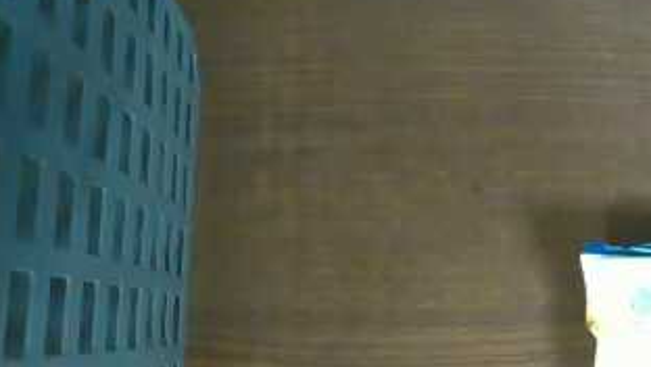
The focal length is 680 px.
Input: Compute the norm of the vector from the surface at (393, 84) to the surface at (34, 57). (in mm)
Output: 258
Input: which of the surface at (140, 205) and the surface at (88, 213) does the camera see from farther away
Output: surface at (140, 205)
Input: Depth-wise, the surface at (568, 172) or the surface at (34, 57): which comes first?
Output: surface at (34, 57)
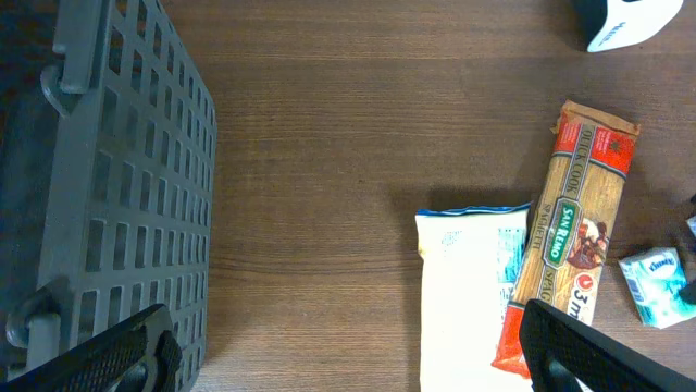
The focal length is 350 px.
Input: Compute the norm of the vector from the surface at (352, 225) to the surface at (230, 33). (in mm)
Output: 303
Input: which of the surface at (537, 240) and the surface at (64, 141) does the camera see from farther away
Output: surface at (537, 240)
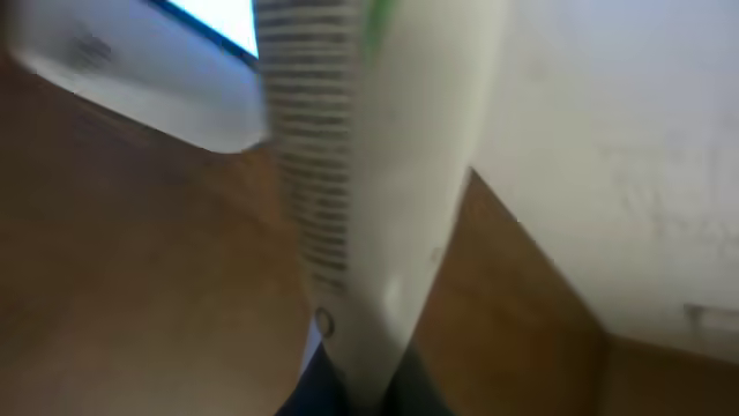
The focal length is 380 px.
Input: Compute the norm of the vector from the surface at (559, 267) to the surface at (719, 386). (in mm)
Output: 321
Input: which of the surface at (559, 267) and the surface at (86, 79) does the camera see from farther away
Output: surface at (559, 267)
